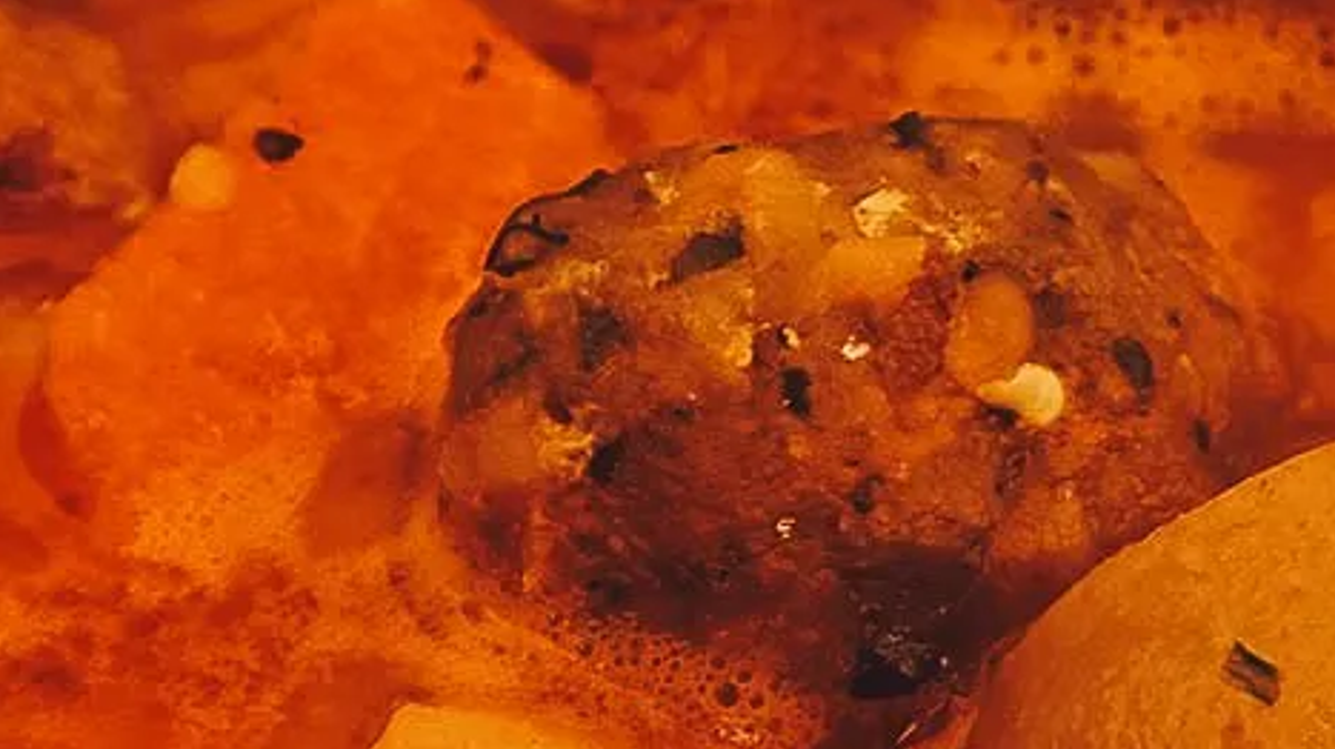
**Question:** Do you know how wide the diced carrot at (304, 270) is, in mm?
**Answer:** 16

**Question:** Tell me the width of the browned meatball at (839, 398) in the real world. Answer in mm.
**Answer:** 38

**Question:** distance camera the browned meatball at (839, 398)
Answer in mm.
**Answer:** 242

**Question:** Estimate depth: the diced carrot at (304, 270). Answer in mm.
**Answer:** 265

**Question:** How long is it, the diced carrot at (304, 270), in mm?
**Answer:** 32

